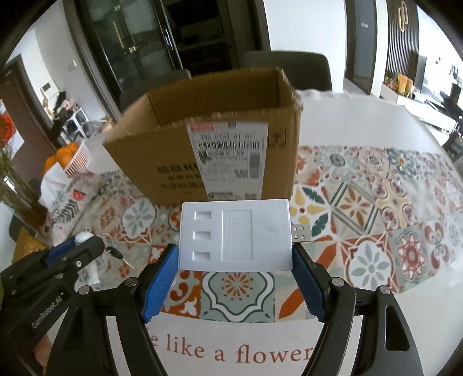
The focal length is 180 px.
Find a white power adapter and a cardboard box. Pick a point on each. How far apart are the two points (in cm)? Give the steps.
White power adapter: pixel (248, 235), depth ≈ 11.2 cm
Cardboard box: pixel (150, 144), depth ≈ 17.3 cm
Offset in the image plane ≈ 13.0 cm
Depth offset = 17.3 − 11.2 = 6.1 cm
Distance = √(offset in the image plane² + depth offset²) = √(13.0² + 6.1²) = 14.4 cm
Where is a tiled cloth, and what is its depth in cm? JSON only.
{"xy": [383, 213], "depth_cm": 21.2}
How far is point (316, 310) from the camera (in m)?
0.065
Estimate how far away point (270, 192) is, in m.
0.232
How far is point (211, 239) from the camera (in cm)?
11.4
